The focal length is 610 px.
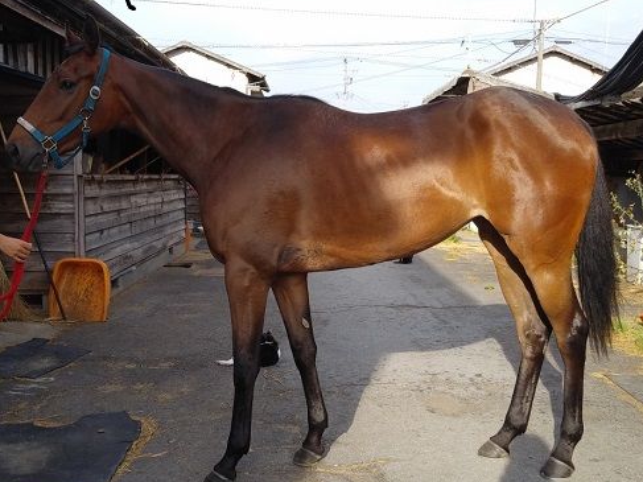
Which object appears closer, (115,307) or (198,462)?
(198,462)

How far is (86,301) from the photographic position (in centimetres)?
619

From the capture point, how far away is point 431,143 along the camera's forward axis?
3054 mm

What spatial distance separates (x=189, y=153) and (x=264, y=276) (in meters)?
0.76

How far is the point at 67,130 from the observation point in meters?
2.98

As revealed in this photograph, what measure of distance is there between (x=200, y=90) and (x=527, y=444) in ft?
8.59

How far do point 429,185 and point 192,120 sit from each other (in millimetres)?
1246

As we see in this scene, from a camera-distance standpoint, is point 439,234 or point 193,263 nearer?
point 439,234

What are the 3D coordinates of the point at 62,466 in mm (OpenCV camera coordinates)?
(-1269, 1107, 2931)

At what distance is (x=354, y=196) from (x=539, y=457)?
1.71 m

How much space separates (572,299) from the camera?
3147mm

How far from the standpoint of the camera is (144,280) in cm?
872

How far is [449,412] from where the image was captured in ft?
12.6

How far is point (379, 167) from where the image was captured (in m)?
3.01

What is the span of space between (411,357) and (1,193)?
14.7 feet

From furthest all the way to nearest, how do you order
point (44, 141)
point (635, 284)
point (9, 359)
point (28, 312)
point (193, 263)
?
point (193, 263) → point (635, 284) → point (28, 312) → point (9, 359) → point (44, 141)

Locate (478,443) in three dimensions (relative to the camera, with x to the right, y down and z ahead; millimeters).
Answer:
(876, 1128, 3383)

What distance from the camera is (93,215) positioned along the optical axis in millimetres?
6877

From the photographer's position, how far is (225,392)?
4.15 meters

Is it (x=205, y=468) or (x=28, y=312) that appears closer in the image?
(x=205, y=468)

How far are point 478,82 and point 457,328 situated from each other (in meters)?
12.9

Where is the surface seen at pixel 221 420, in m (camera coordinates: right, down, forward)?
(-0.61, 1.09, 3.64)

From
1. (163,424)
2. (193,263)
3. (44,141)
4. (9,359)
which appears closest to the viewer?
(44,141)
